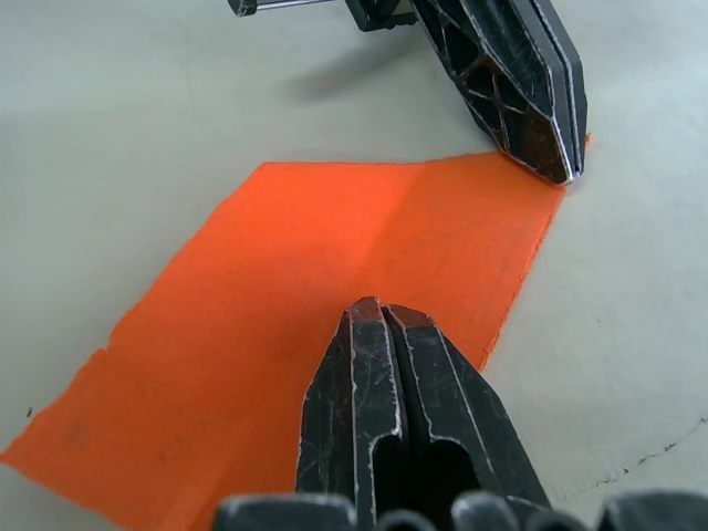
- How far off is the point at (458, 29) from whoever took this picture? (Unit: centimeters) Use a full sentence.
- The z-distance from the camera to the point at (458, 29) is 12.1 cm.
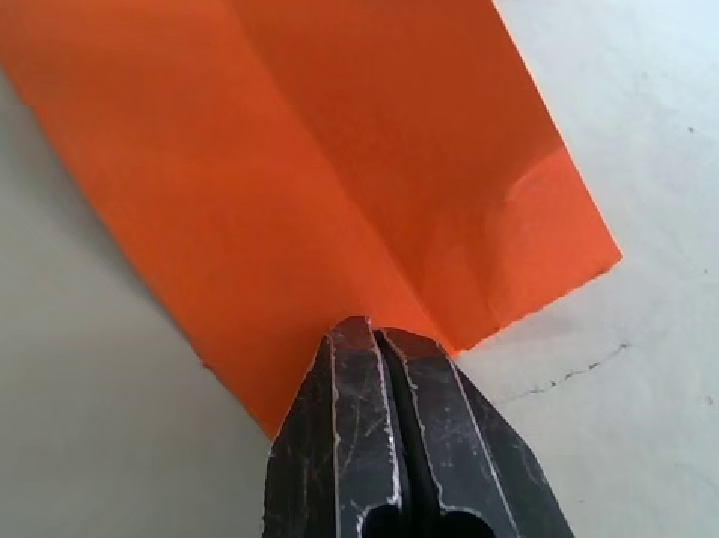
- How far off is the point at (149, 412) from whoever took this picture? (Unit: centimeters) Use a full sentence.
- The z-distance from the camera to the point at (149, 412) is 9.0 cm.
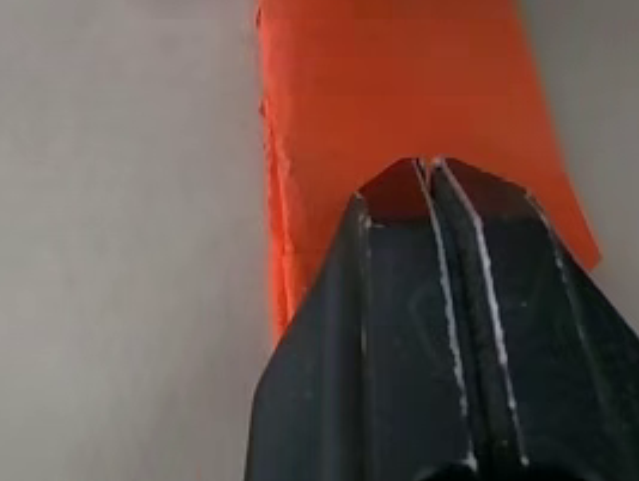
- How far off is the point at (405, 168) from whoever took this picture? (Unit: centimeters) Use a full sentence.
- The z-distance from the camera to the point at (405, 168) is 9.8 cm.
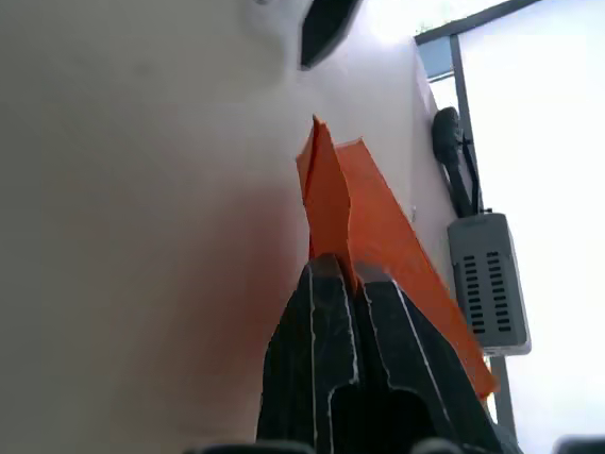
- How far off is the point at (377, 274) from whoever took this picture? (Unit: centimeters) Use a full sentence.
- The z-distance from the camera to the point at (377, 274) is 7.9 cm.
